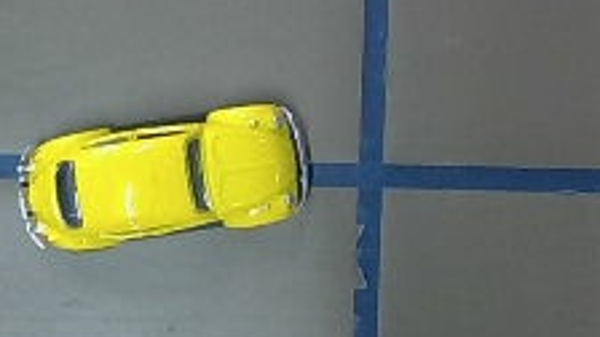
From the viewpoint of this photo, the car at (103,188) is 47.2 centimeters away.
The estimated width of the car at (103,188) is 4.2 centimeters.
